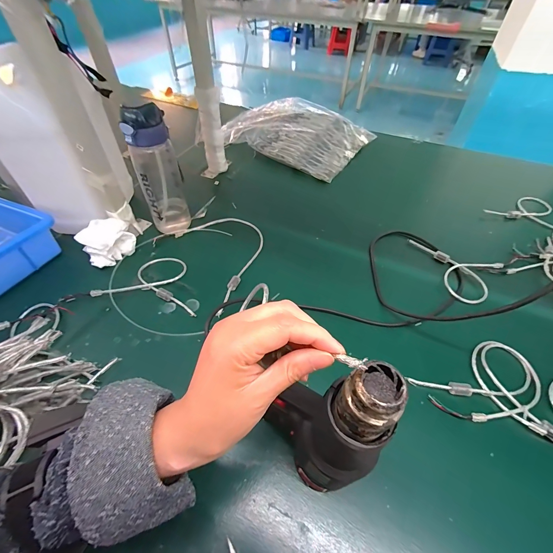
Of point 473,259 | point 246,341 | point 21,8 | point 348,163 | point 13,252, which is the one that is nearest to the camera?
point 246,341

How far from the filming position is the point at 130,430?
184mm

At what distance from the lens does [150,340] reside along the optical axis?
0.429 m

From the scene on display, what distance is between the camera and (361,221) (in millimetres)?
655

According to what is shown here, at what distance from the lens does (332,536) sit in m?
0.291

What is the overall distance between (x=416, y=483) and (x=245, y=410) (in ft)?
0.939

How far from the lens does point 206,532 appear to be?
0.946 feet

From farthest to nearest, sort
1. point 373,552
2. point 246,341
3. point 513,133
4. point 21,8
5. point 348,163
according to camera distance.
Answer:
point 513,133, point 348,163, point 21,8, point 373,552, point 246,341

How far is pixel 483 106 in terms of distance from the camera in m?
1.277

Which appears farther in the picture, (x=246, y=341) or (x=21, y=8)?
(x=21, y=8)

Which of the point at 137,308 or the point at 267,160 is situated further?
the point at 267,160

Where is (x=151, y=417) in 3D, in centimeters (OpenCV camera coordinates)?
(-8.5, 9.6, 19.1)

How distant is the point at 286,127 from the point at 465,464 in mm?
844

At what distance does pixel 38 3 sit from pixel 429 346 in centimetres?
69.3

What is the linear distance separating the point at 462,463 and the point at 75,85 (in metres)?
0.729

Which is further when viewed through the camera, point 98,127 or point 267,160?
point 267,160

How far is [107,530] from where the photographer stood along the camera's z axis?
174 millimetres

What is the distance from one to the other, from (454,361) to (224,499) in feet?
1.182

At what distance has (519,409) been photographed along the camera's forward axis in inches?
14.34

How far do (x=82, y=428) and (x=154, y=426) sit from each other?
0.047 meters

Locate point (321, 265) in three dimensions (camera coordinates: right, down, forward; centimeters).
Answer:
(10.1, -2.5, 62.9)

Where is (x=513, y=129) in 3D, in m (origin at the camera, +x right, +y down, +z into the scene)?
(1.110, -0.691, 1.312)

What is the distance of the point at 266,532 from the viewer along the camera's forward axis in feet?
0.958
